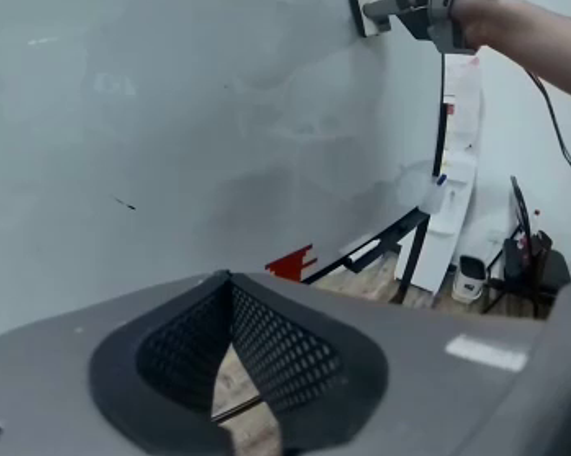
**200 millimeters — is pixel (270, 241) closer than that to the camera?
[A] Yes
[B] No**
B

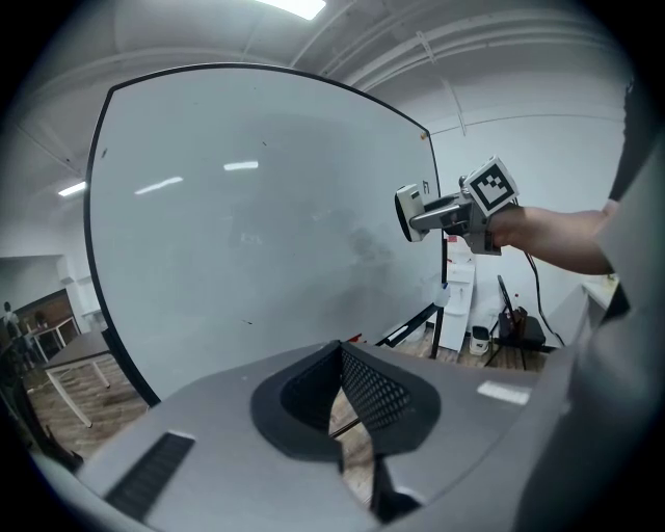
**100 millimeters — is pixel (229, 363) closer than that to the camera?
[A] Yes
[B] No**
B

